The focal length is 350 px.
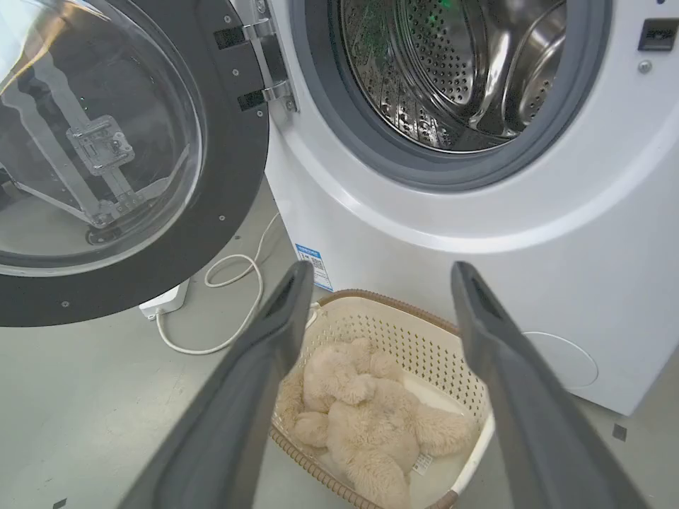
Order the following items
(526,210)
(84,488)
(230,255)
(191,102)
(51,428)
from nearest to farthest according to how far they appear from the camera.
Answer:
(526,210), (191,102), (84,488), (51,428), (230,255)

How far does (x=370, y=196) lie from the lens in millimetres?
516

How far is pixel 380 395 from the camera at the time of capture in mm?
456

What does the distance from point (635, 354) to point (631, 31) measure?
0.34 m

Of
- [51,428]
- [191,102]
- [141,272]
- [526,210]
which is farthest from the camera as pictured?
[51,428]

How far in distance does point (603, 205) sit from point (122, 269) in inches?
22.42

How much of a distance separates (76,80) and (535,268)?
0.53 metres

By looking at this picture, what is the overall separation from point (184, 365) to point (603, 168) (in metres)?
0.77

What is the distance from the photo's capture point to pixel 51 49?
35.2cm

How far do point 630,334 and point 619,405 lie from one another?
0.485 feet

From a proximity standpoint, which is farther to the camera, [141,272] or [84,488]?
[84,488]

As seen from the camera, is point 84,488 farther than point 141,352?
No

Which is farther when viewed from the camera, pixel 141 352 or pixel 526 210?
pixel 141 352

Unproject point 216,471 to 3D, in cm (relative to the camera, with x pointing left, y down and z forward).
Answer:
(2.1, 3.7, 6.1)

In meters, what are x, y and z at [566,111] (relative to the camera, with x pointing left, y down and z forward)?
(-0.200, -0.127, 0.287)

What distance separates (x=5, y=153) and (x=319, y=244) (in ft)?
1.40

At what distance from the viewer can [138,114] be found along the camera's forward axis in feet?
1.35

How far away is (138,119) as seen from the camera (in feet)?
1.36

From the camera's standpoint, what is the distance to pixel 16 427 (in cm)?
71.2

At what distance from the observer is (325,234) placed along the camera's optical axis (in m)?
0.62

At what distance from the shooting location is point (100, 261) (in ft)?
1.54

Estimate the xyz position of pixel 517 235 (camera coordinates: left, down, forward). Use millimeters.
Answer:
(-206, -22, 385)

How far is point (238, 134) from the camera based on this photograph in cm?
47.8
